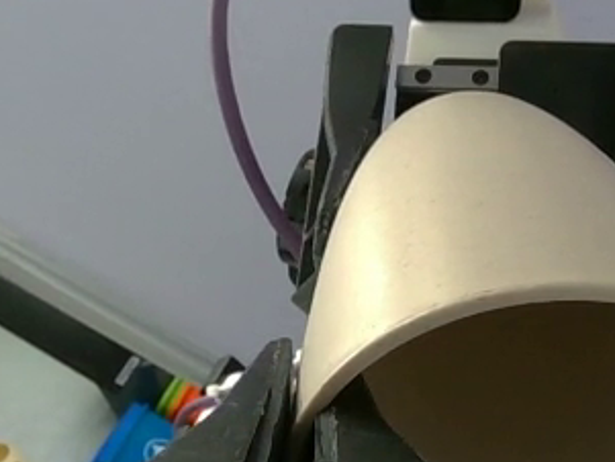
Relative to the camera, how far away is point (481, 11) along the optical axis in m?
0.294

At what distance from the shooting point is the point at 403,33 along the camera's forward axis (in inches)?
26.83

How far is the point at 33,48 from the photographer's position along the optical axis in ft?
2.576

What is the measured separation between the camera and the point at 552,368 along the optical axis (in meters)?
0.174

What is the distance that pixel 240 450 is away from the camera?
0.299ft

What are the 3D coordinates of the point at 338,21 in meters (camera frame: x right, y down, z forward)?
(0.027, -0.178, 0.693)

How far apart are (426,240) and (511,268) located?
0.019 metres

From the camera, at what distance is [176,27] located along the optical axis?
734 millimetres

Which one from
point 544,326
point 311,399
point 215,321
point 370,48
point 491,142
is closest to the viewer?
point 311,399

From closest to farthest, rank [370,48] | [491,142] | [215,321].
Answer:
[491,142] → [370,48] → [215,321]

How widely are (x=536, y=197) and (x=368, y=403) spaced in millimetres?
45

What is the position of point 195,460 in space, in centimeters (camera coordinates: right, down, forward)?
(-1.2, 2.5, 8.9)

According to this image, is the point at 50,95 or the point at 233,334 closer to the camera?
the point at 50,95

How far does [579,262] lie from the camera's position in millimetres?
107

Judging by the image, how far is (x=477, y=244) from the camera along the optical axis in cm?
11.7

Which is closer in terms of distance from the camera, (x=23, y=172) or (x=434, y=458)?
(x=434, y=458)

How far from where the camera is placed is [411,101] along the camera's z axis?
0.284 meters

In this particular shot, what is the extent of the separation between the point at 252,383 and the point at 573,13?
0.599 meters

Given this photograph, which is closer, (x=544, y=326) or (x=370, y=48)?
(x=544, y=326)

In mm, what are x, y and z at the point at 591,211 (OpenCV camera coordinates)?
(44, -3, 123)

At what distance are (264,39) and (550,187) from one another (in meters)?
0.613

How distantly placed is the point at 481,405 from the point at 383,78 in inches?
4.81

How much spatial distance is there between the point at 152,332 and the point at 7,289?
0.617 feet
